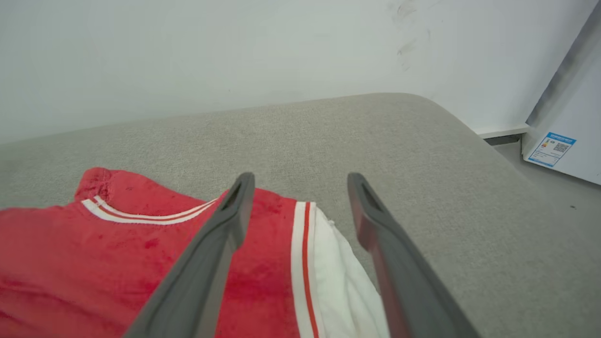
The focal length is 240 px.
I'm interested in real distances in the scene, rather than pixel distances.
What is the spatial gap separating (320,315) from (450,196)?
7.46 inches

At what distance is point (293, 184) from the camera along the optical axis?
0.266m

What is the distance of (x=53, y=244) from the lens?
201mm

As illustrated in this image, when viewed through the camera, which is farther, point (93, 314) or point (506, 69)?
point (506, 69)

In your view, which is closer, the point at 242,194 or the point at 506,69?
the point at 242,194

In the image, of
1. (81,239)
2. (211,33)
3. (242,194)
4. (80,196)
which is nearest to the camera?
(242,194)

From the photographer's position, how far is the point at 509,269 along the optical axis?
20.0 centimetres

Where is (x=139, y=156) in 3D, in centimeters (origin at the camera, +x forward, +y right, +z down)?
(31.7, -22.2, -1.7)

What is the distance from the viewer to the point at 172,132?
0.368 m

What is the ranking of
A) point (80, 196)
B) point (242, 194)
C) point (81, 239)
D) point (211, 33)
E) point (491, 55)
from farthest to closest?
point (491, 55)
point (211, 33)
point (80, 196)
point (81, 239)
point (242, 194)

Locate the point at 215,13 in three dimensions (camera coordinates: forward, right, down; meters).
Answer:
(0.463, -0.173, -0.316)

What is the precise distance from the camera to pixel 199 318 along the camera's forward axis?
0.193ft

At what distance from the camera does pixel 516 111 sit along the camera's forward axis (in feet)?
2.507

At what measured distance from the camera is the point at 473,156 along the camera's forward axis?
30.7 centimetres

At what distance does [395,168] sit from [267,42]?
1.340ft

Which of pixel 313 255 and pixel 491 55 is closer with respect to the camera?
pixel 313 255

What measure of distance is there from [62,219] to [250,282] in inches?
8.15

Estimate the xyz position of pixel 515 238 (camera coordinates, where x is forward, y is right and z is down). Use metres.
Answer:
(0.221, 0.207, 0.067)

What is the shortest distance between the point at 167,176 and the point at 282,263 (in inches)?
7.53

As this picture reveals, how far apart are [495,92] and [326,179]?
751 millimetres

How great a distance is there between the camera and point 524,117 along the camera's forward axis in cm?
78.8

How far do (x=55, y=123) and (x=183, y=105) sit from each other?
0.326 m

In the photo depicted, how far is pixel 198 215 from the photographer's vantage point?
0.743 feet
